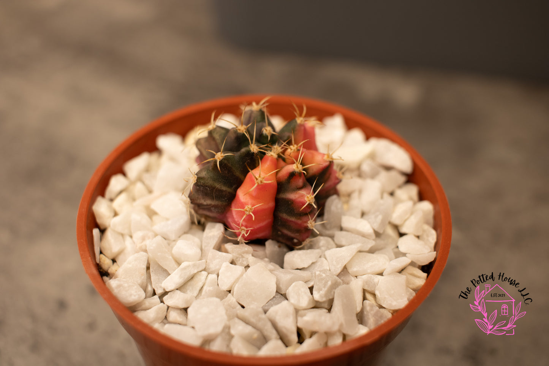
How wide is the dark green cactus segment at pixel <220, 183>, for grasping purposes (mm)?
About 10 millimetres.

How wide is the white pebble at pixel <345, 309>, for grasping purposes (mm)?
About 5 millimetres.

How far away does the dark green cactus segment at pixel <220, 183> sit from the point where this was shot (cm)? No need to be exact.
About 15 centimetres.

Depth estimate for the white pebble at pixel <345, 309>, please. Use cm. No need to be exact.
About 14 centimetres.

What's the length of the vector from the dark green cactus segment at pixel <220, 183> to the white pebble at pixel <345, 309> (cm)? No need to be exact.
About 4 centimetres.

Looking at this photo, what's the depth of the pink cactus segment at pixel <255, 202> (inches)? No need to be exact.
About 6 inches.

